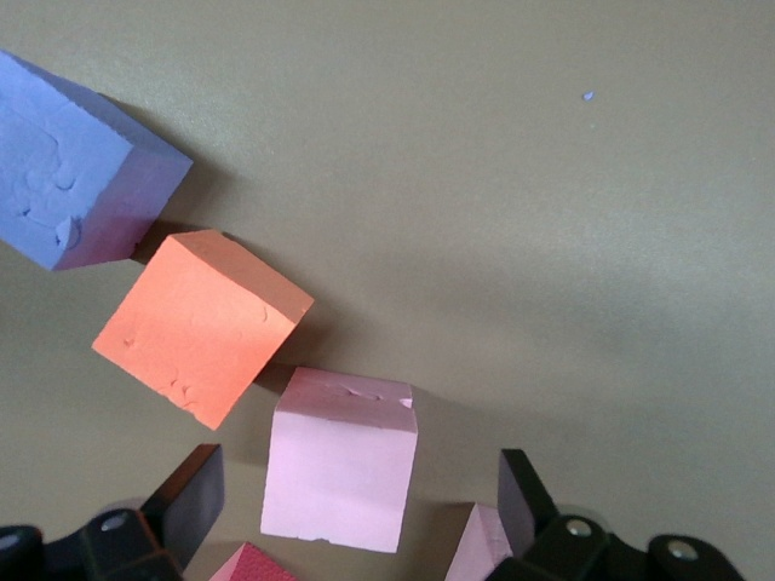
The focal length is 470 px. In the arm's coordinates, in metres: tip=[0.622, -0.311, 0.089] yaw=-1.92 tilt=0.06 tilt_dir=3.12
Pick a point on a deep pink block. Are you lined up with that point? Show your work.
Deep pink block: pixel (248, 563)
Going straight down, the gripper lands at: (365, 428)
Gap right in the image: about -0.071 m
Gap up in the image: about -0.101 m
Image right, in the arm's axes = (cos(yaw), sin(yaw)) = (cos(-1.92), sin(-1.92)) = (-0.342, -0.940)
Image up, in the arm's axes = (-sin(yaw), cos(yaw)) = (0.940, -0.342)
Move = gap right * image right + gap up * image up = -0.071 * (-0.342, -0.940) + (-0.101) * (0.940, -0.342) = (-0.071, 0.101) m
New position = tip + move = (0.622, -0.311) + (-0.071, 0.101) = (0.551, -0.210) m
Length of the move = sqrt((-0.071)^2 + 0.101^2) = 0.123 m
Lined up (within 0.02 m)? 0.123 >= 0.02, so no
